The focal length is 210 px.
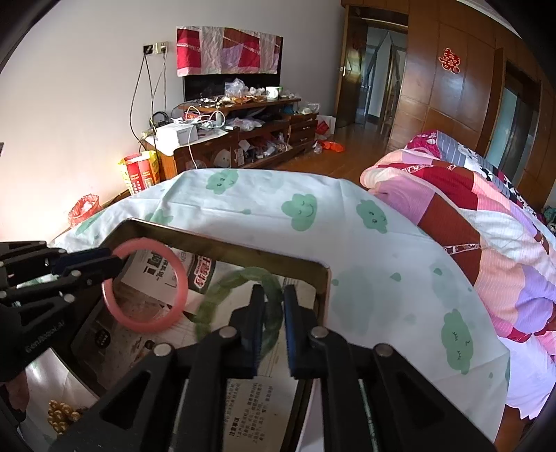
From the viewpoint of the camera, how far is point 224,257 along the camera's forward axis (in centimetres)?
17.9

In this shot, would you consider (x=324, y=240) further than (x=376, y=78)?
No

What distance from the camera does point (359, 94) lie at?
2.91m

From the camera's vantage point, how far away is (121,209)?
23.9cm

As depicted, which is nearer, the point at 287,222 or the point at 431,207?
the point at 287,222

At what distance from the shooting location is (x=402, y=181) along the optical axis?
0.44 meters

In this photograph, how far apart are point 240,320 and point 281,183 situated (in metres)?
0.23

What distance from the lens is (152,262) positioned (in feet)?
0.61

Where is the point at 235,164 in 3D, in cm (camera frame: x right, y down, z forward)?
(-23.8, -47.1, 132.7)

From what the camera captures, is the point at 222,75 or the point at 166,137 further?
the point at 222,75

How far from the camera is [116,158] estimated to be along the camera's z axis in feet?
3.37

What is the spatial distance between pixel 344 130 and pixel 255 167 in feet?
7.29

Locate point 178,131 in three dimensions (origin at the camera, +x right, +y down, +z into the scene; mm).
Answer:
(-439, -497, 853)

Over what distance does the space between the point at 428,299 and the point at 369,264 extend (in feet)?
0.25

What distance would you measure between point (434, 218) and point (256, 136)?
125.8 centimetres

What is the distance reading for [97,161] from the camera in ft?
3.06

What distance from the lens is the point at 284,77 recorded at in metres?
1.61

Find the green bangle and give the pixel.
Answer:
(240, 299)
